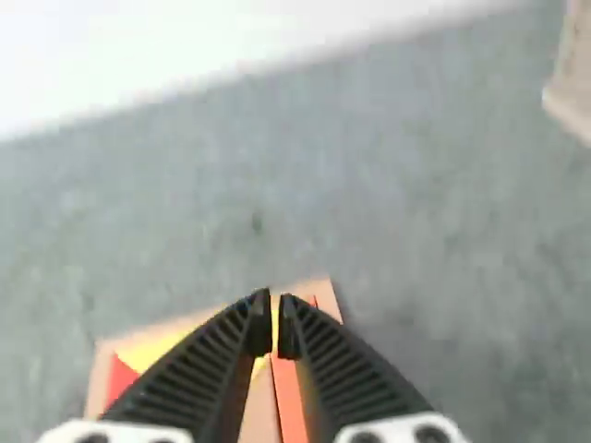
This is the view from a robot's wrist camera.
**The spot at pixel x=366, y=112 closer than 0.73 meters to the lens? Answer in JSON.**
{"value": true}

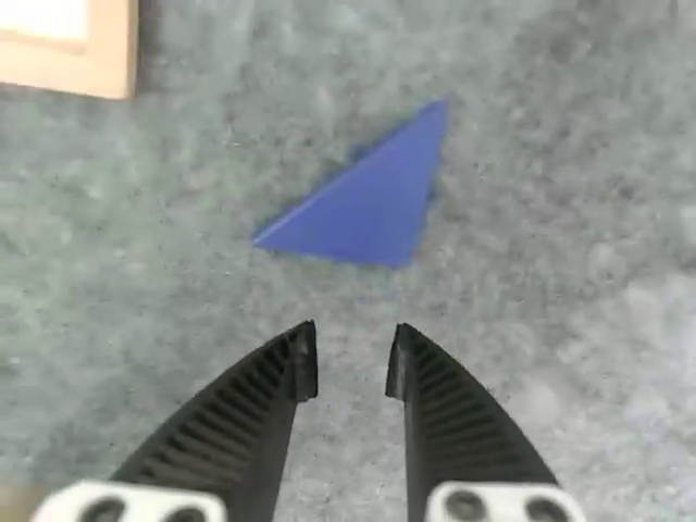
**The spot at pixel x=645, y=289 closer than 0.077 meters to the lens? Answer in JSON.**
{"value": false}

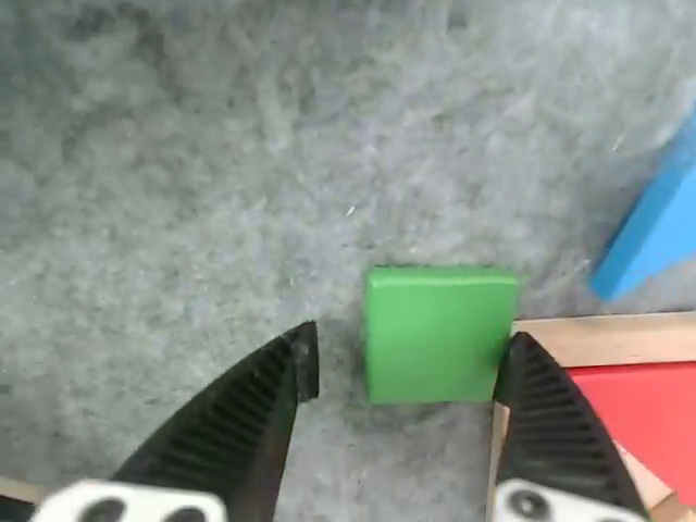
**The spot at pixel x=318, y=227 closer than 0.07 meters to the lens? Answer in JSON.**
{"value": false}

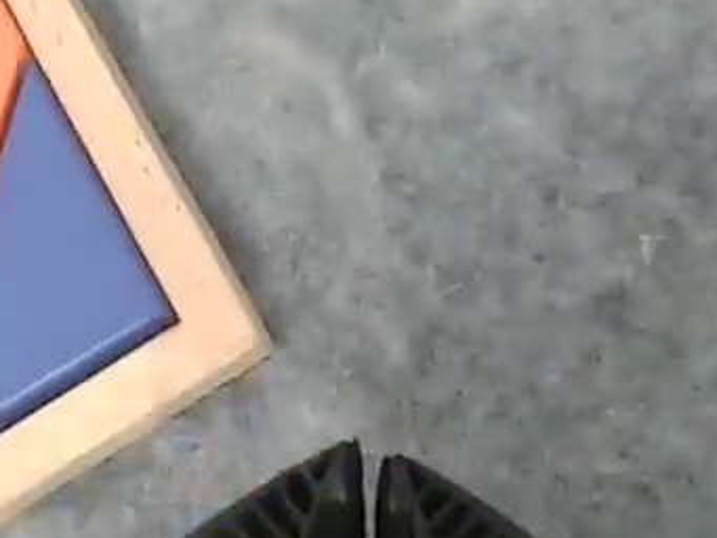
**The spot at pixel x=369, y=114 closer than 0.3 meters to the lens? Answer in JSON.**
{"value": true}

